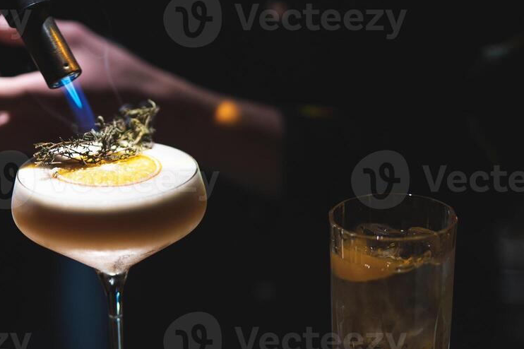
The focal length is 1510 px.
What's the length of the vector from the dried herb garnish located at x=106, y=138 to the dried orange slice located at x=111, y=172? 26 millimetres
What's the z-distance of the dried herb garnish from the camera? 781 millimetres
Let me know the depth of the spot at x=422, y=149. 1009 millimetres
The dried orange slice nearer to the lens than the spot at x=471, y=123? (yes/no) yes
Is the spot at x=82, y=193 out past 1500 millimetres from the camera? (yes/no) no
Work out how far the spot at x=85, y=192 is from the camera's viewpoint. 742 millimetres
What distance separates the spot at x=82, y=193 from the spot at x=422, y=149? 335 millimetres
